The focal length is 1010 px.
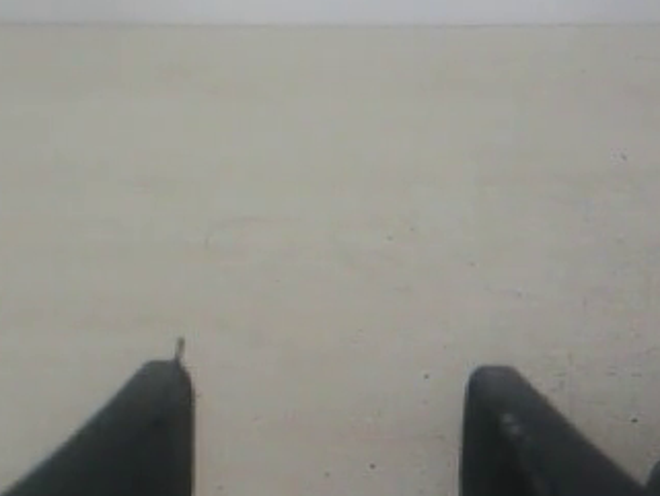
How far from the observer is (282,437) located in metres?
0.362

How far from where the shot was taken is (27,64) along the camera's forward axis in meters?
0.613

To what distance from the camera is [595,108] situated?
0.561 m

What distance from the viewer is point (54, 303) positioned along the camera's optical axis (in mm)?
426

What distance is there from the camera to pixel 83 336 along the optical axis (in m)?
0.409

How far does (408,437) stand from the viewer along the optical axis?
36.2cm

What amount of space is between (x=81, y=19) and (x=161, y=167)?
19.3 cm

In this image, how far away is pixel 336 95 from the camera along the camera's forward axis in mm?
577

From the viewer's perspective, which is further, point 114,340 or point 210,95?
point 210,95

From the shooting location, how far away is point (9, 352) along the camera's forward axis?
40.2 centimetres

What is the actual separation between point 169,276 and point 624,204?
21.7cm

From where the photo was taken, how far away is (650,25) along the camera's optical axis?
65.1 cm

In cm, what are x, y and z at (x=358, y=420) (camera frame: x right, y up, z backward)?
(1.0, -6.2, -36.8)

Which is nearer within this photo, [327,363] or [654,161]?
[327,363]

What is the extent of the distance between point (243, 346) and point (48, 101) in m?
0.244

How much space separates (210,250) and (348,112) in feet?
0.478

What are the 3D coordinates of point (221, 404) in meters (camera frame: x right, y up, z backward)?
(-0.040, -0.057, -0.376)

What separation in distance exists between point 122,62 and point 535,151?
25.8cm

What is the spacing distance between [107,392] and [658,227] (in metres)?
0.257

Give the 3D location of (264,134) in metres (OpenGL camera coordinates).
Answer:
(-0.035, 0.061, -0.540)
